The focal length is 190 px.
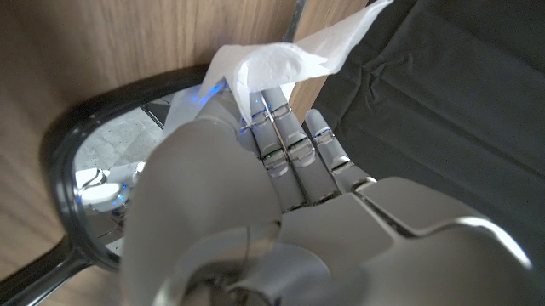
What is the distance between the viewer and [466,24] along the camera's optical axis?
29.1cm

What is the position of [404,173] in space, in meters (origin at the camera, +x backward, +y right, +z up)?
(-0.447, 0.322, -0.035)

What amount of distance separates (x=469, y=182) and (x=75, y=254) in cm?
59.0

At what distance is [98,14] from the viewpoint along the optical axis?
63 millimetres

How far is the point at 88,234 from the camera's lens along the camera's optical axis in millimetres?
105

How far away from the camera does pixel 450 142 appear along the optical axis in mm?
371

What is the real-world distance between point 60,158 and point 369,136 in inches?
19.63

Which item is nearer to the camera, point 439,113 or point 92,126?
point 92,126

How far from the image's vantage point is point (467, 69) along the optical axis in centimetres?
31.2

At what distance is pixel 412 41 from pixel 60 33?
1.464 feet

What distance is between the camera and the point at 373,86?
1.303 ft

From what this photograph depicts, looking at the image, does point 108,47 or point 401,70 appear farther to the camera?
point 401,70

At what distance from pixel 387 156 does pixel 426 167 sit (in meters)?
0.075

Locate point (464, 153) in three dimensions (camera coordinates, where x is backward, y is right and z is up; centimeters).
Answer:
(-36.7, 38.0, 0.8)

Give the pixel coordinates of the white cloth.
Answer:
(272,59)

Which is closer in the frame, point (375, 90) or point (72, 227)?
point (72, 227)

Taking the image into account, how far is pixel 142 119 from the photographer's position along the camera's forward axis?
0.306 feet

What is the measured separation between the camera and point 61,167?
7.6 cm
